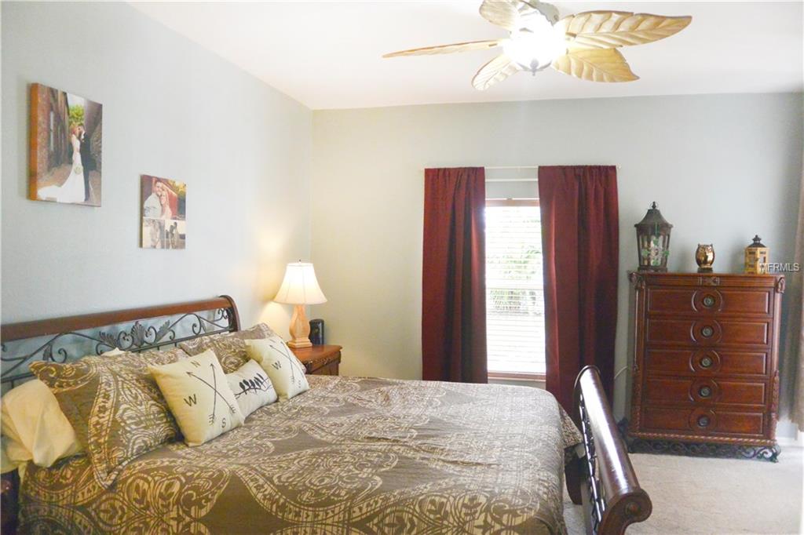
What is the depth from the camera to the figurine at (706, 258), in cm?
475.1
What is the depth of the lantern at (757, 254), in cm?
466.5
